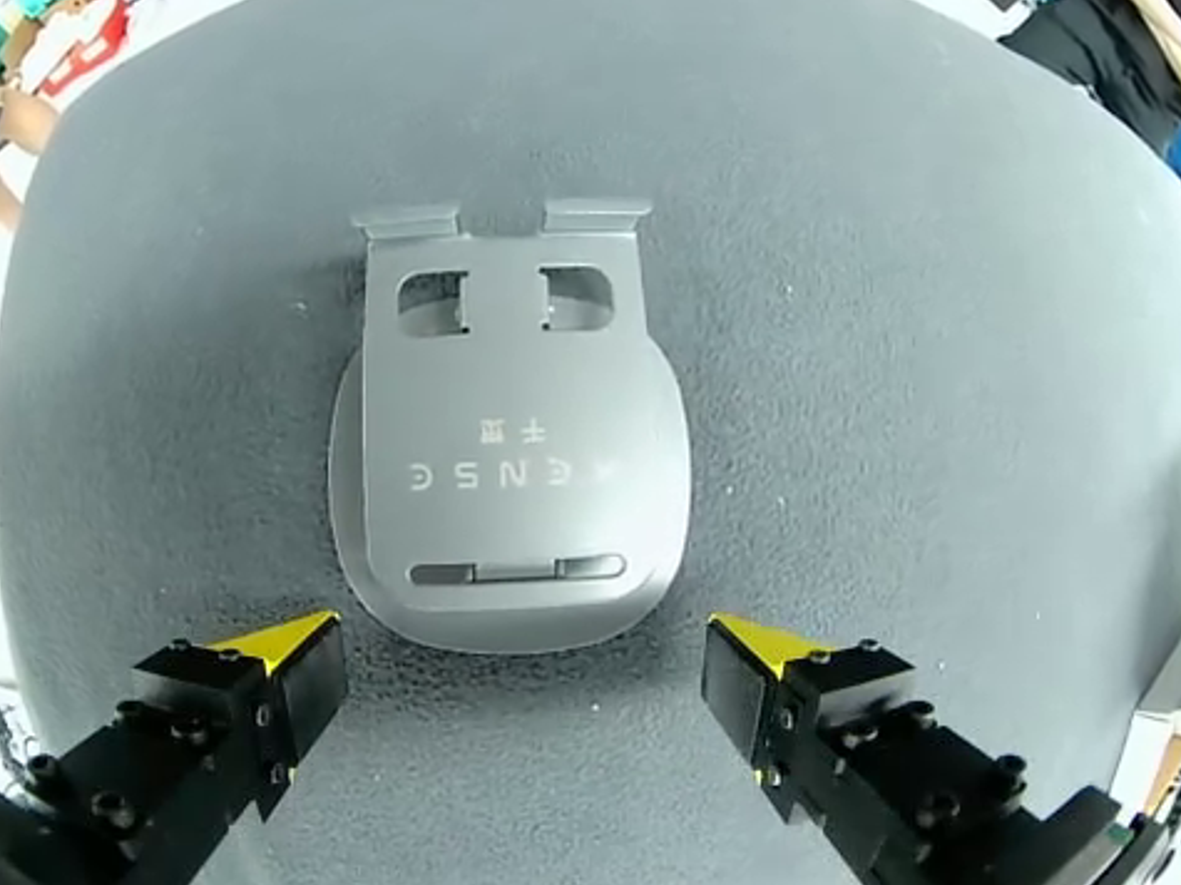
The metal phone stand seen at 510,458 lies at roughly 10.1 cm from the camera.
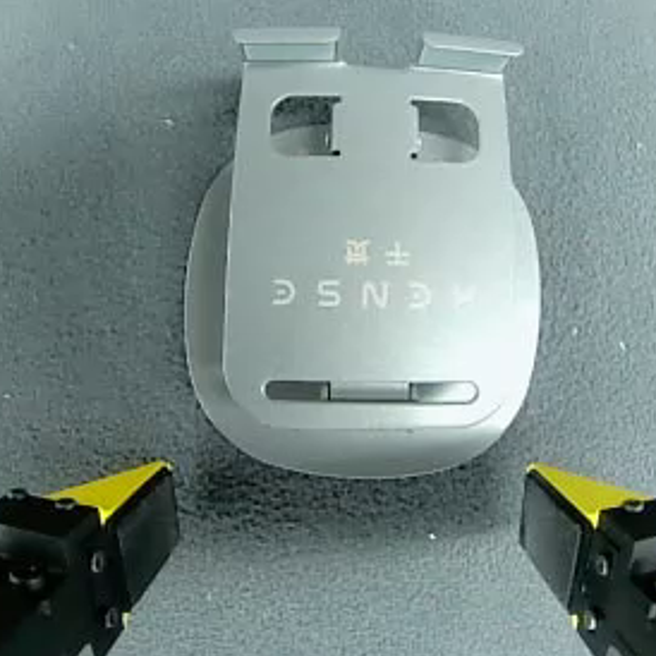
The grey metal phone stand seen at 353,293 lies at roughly 9.8 cm from the camera.
